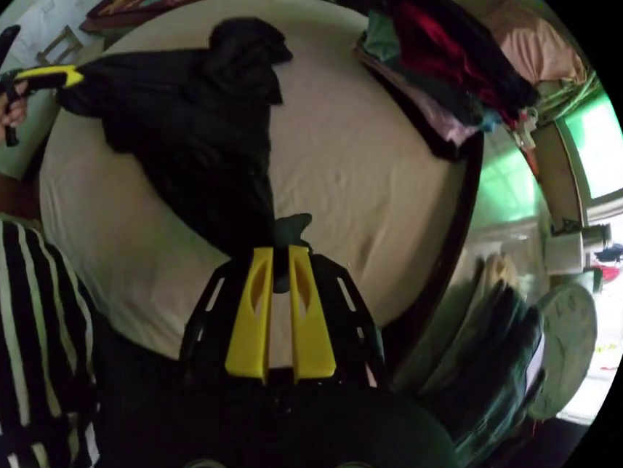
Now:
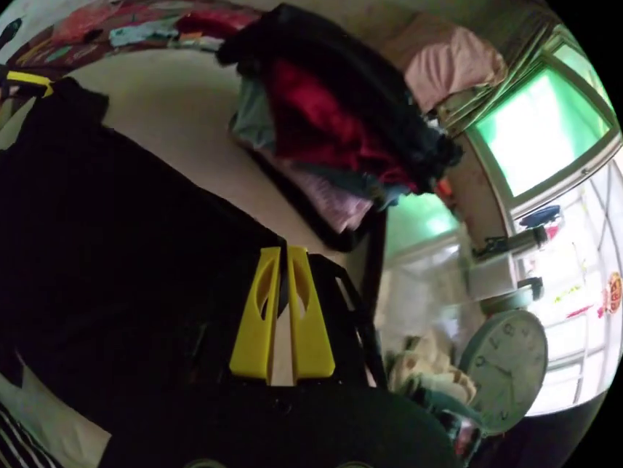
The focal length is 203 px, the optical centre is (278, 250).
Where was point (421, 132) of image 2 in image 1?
[505, 66]
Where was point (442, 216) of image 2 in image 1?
[527, 178]
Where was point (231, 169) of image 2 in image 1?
[356, 77]
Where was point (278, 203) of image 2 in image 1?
[394, 109]
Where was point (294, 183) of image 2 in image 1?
[408, 96]
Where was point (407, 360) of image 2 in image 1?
[496, 265]
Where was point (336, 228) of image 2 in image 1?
[443, 136]
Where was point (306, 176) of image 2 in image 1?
[418, 91]
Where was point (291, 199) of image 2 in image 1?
[405, 109]
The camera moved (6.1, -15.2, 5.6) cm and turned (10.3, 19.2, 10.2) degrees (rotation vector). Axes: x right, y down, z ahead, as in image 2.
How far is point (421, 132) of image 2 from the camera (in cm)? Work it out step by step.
In image 1: (505, 66)
Lens distortion: too large to triangulate
Depth by eye ≈ 17.7 cm
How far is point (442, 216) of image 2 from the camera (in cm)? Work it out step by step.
In image 1: (527, 178)
Lens distortion: too large to triangulate
Depth by eye ≈ 50.5 cm
